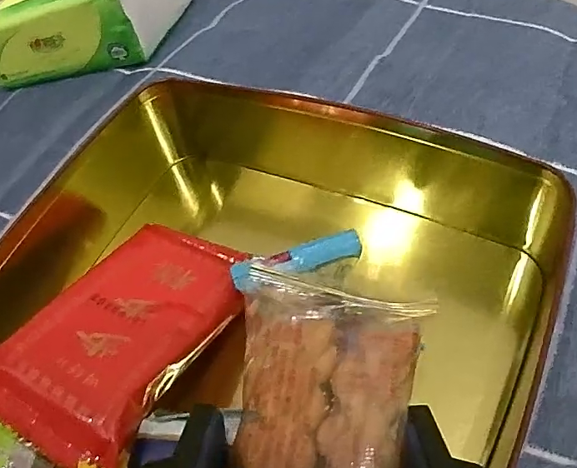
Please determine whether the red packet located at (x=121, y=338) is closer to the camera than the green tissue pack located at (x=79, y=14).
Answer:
Yes.
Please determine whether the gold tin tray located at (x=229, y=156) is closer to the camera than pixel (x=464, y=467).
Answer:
No.
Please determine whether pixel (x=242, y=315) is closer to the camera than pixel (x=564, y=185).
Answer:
No.
